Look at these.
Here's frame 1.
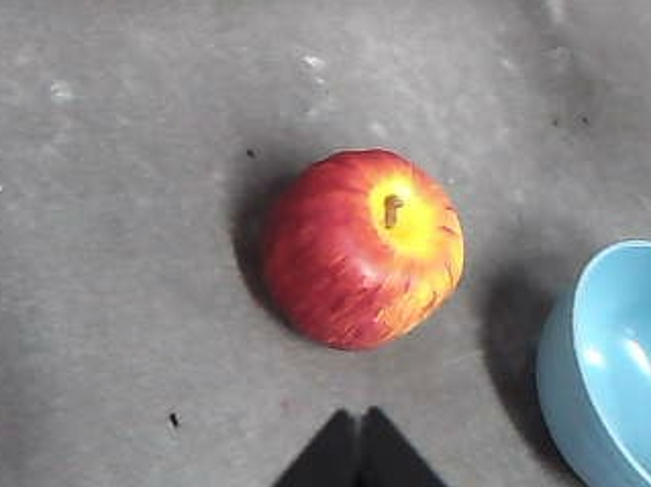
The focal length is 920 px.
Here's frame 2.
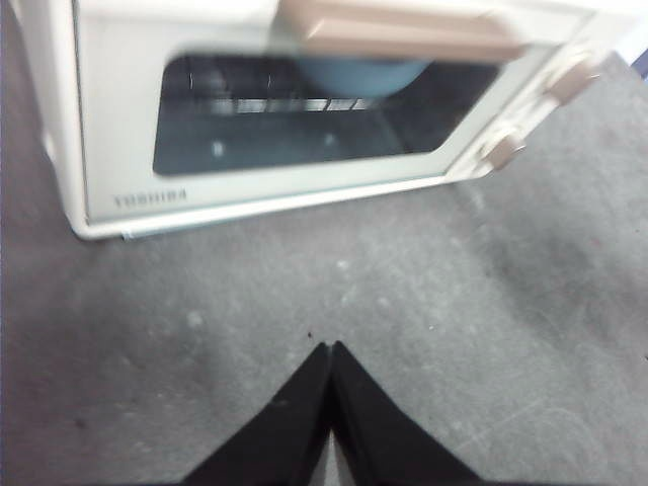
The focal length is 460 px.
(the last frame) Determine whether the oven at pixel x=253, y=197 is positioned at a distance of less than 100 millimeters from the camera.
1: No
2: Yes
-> 1
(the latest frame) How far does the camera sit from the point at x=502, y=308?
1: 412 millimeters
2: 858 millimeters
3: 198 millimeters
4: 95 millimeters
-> 1
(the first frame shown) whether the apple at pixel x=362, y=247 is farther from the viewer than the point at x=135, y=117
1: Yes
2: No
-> 2
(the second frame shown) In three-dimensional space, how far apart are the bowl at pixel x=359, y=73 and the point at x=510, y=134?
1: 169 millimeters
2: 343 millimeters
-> 1
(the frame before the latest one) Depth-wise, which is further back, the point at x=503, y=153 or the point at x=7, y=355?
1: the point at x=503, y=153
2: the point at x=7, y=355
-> 1
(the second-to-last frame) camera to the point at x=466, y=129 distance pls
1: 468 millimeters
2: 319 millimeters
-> 1
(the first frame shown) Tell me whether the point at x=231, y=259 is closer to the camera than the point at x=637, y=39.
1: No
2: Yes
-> 2
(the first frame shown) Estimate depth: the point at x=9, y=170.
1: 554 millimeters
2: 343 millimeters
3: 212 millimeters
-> 2
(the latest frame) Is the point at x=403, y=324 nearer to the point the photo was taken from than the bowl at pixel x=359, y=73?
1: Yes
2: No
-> 2
